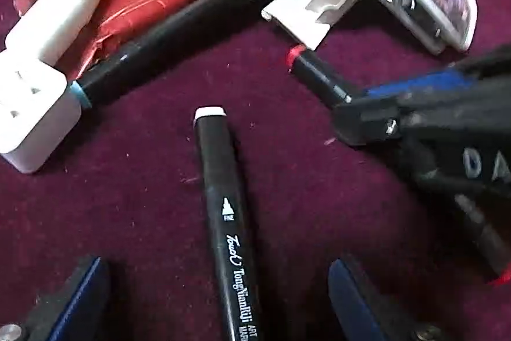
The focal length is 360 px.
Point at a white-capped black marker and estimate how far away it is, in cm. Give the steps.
Position in the image: (231, 256)
Edges: (222, 310), (260, 304)
Size in the image = √((260 − 222)² + (310 − 304)²) = 38 px
Actual size ≈ 1.2 cm
Distance = focal length × actual size ÷ size in the image = 360 × 1.2 ÷ 38 = 11.4 cm
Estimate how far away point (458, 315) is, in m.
0.107
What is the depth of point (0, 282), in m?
0.107
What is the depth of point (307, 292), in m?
0.113
